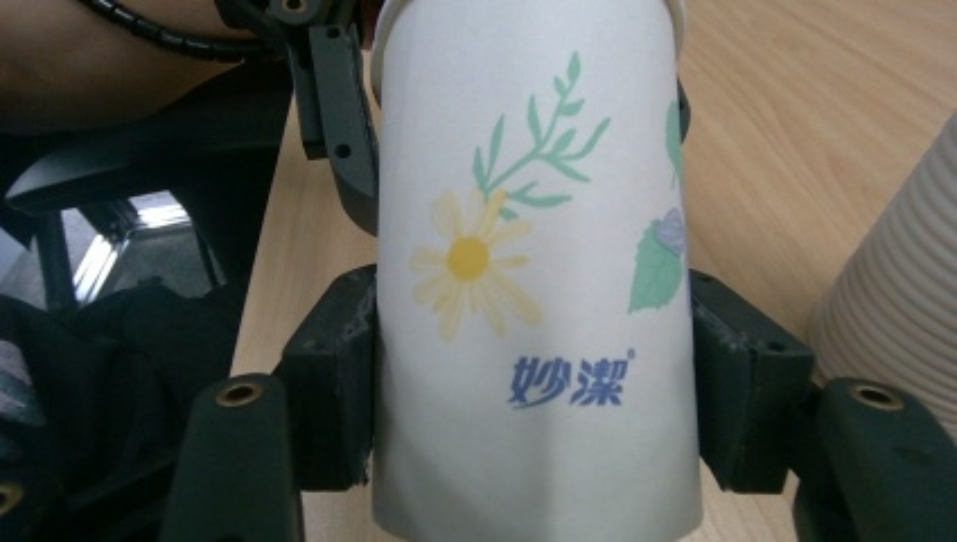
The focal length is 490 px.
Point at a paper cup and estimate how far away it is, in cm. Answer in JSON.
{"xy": [536, 432], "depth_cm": 6.8}
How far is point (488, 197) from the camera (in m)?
0.071
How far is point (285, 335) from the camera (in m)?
0.228
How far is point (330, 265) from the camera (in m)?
0.256
